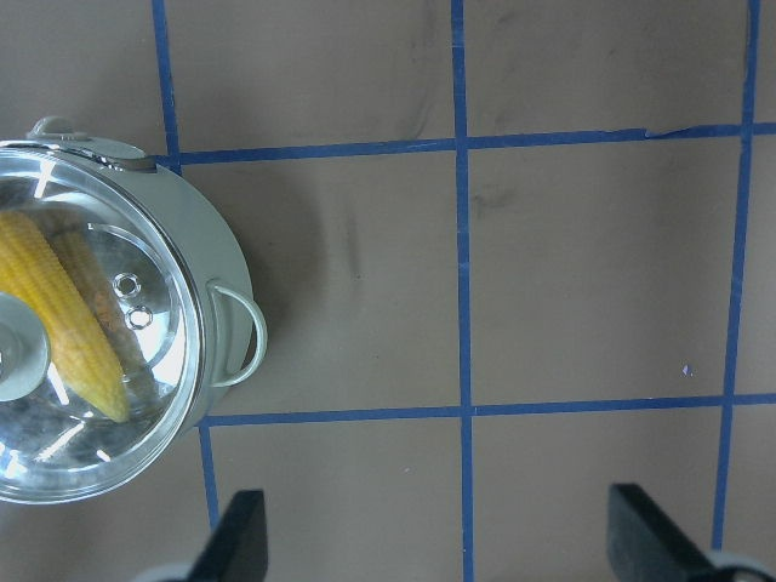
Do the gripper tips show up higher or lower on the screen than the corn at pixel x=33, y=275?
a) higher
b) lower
b
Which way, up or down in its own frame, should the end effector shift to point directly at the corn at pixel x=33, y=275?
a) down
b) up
b
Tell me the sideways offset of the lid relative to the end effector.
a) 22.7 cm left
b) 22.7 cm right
a
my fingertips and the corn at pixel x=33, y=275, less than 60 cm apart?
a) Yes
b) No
a
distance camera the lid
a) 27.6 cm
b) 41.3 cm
b
